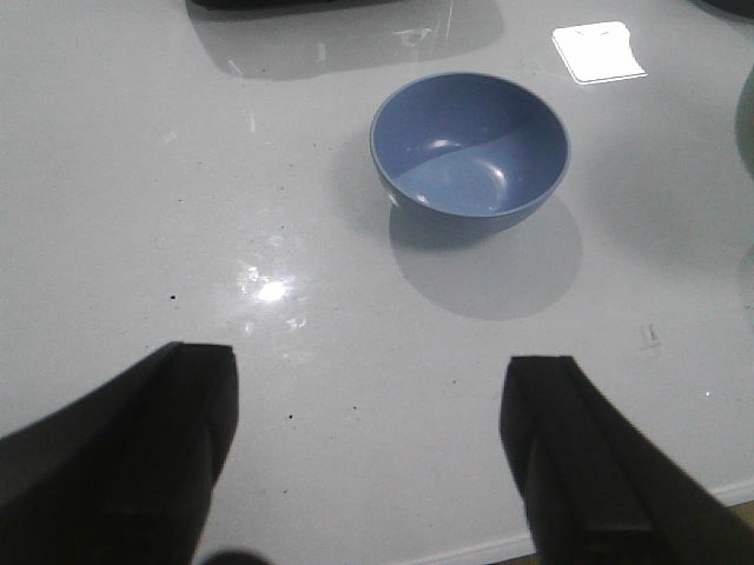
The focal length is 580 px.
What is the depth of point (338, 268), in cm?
40.1
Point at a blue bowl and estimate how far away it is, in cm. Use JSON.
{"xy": [469, 150], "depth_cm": 45.4}
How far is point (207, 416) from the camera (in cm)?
9.3
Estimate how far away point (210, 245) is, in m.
0.412
